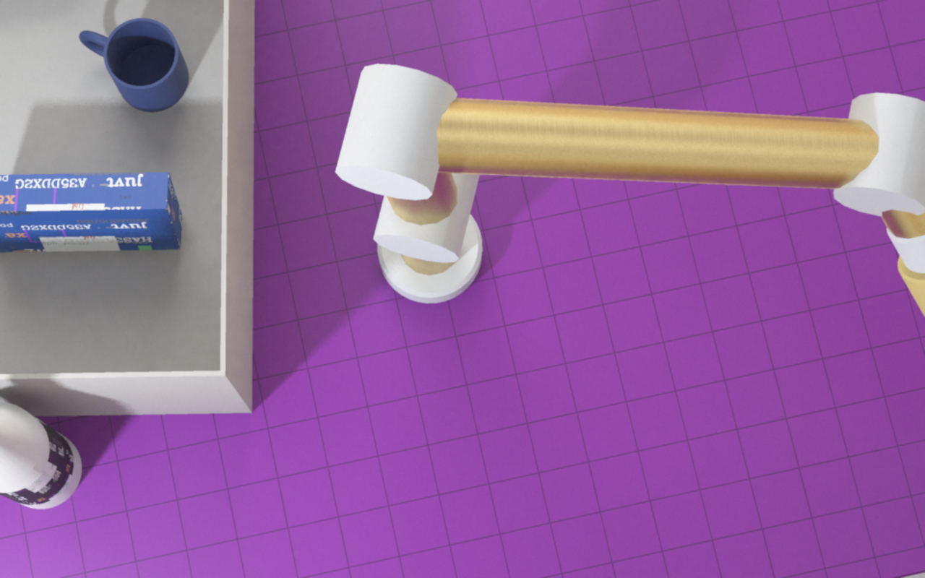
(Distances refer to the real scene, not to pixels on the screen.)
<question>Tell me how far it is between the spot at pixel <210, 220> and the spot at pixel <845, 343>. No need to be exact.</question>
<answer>0.6 metres</answer>
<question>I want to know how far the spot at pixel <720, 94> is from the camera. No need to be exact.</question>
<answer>1.9 metres</answer>
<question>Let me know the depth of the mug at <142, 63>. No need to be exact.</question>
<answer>1.9 metres</answer>
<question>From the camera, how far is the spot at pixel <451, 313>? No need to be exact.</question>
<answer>1.9 metres</answer>
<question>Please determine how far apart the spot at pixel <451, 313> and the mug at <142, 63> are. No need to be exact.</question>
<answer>0.4 metres</answer>
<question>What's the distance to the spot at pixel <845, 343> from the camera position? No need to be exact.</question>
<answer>1.9 metres</answer>
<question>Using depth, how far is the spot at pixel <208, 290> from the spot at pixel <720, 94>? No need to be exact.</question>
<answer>0.6 metres</answer>
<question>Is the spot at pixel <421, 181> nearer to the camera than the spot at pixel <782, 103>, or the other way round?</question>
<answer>The spot at pixel <421, 181></answer>
